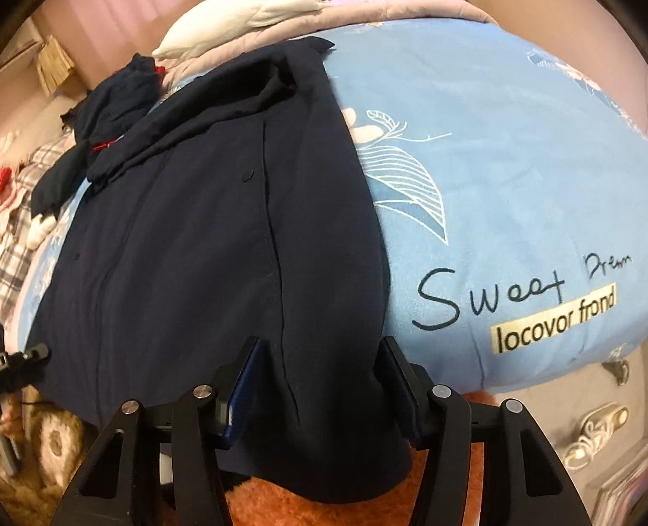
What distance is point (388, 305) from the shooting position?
11.4cm

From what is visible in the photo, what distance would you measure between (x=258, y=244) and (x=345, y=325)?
0.07 metres

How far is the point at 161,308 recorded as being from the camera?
141mm

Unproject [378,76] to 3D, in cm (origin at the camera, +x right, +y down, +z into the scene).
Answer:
(6.2, -21.1, 23.5)

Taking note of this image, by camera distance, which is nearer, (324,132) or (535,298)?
(535,298)

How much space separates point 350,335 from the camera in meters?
0.10

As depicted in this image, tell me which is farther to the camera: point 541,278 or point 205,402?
point 541,278

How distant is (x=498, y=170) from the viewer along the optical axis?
131 mm

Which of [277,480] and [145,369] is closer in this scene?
[277,480]

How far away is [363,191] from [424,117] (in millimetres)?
107

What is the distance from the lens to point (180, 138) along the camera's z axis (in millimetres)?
277

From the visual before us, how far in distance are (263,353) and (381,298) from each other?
0.06 metres

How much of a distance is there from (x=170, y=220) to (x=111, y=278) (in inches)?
3.16

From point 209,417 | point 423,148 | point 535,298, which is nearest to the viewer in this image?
point 209,417

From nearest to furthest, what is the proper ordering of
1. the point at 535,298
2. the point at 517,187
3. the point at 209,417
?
the point at 209,417, the point at 535,298, the point at 517,187

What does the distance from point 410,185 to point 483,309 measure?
0.08 meters

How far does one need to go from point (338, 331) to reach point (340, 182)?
0.08 meters

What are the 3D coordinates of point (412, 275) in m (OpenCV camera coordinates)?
(0.041, 0.006, 0.116)

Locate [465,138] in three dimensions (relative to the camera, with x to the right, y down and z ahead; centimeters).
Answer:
(10.1, -9.0, 15.1)

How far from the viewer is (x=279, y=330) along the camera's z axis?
0.12 meters

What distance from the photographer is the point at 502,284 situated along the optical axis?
101 mm

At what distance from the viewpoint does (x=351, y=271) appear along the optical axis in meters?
0.11

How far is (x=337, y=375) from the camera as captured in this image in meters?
0.09
